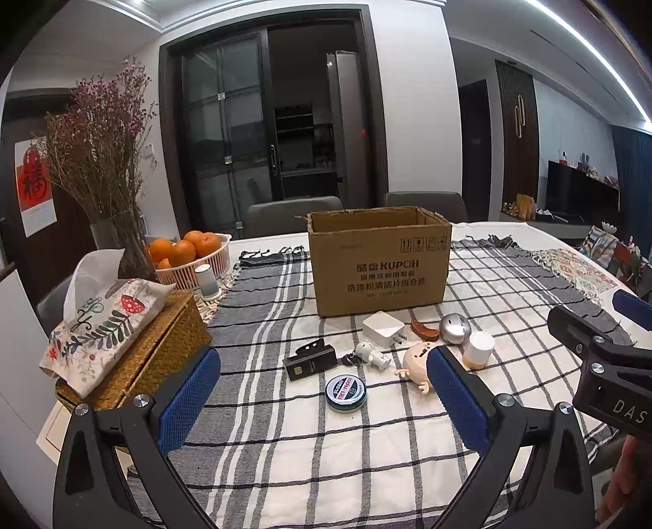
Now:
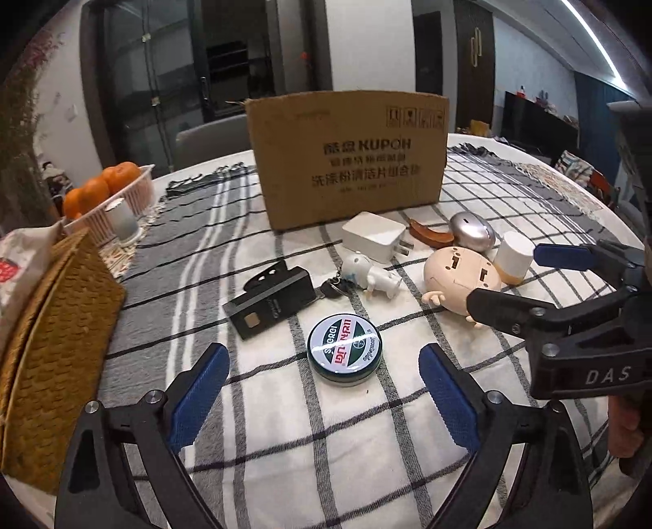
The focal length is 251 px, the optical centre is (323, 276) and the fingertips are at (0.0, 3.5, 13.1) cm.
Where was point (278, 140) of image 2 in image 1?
[327, 261]
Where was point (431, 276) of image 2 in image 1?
[405, 360]
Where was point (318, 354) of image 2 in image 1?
[329, 393]
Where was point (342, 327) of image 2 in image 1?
[346, 381]
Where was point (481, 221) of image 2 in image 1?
[463, 321]
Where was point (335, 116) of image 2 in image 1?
[366, 247]
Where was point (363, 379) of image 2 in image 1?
[351, 410]
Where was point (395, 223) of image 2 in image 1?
[398, 322]
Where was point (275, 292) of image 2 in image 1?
[314, 357]
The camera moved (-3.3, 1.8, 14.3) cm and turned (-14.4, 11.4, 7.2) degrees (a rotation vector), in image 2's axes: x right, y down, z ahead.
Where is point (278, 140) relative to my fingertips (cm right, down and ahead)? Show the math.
Same point in image 1: (327, 261)
Lens distortion: too large to triangulate
Estimated depth ≈ 21.1 cm
Right of the camera ≈ -4.3 cm
Down from the camera ≈ -12.9 cm
Offset = (right, down, depth) - fingertips = (-4.3, -12.9, 21.1) - (0.0, 3.5, 13.1) = (-4.3, -16.4, 8.0) cm
Would closing now pinch that exact spot? no
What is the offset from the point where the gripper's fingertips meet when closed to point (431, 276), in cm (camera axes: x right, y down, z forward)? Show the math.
Same point in image 1: (405, 360)
Lens distortion: small
With the camera's turn undone = (405, 360) rotated by (14.4, -11.4, -7.2) degrees = (355, 285)
Shift in x = 355 - 431 = -76 px
Pixels from centre = 355 - 323 = 32 px
Depth = (focal length × move right - pixels from centre × move ahead) / shift = (251 × (-3.3) - 32 × 14.3) / (-76) = (-828.3 - 457.6) / (-76) = -1285.9 / (-76) = 16.9 cm
Right of the camera ≈ 7.9 cm
Down from the camera ≈ 0.0 cm
Offset = (right, down, depth) - fingertips = (7.9, 0.0, 16.9) - (0.0, 3.5, 13.1) = (7.9, -3.5, 3.8) cm
Would closing now pinch that exact spot? no
